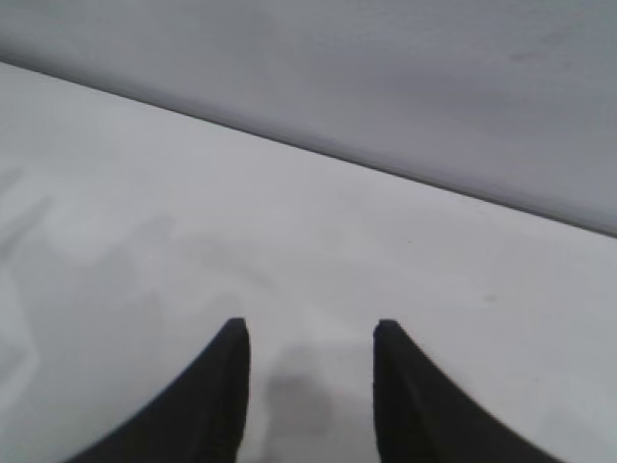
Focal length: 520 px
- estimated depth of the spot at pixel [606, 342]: 26.9 centimetres
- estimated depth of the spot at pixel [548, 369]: 26.6 centimetres
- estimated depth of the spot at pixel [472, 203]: 31.8 centimetres
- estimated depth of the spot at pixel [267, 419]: 27.3 centimetres
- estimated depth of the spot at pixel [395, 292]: 29.3 centimetres
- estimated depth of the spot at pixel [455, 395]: 8.9 centimetres
